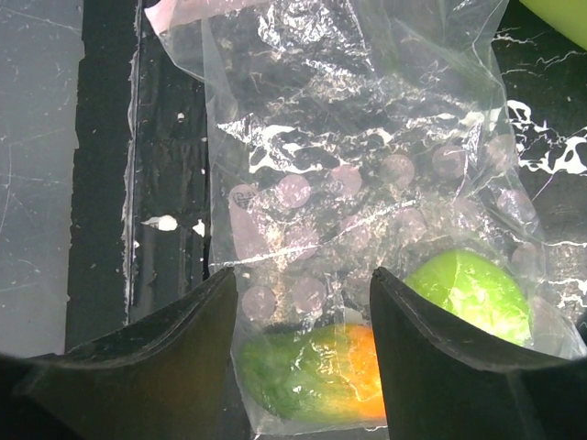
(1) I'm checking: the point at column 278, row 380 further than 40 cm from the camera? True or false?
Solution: false
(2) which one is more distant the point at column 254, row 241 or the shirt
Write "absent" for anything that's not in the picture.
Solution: absent
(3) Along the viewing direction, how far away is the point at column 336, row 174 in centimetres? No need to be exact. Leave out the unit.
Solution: 31
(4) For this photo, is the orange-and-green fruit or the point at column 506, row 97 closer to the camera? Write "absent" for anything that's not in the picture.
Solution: orange-and-green fruit
